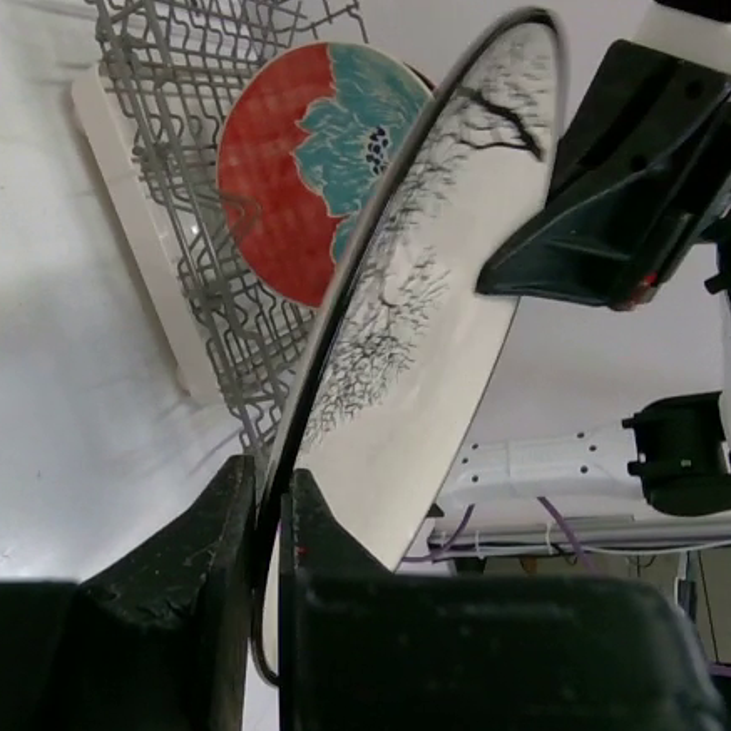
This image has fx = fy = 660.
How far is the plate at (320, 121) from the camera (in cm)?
54.9
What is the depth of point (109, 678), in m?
0.043
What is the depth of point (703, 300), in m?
0.777
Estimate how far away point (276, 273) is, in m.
0.604
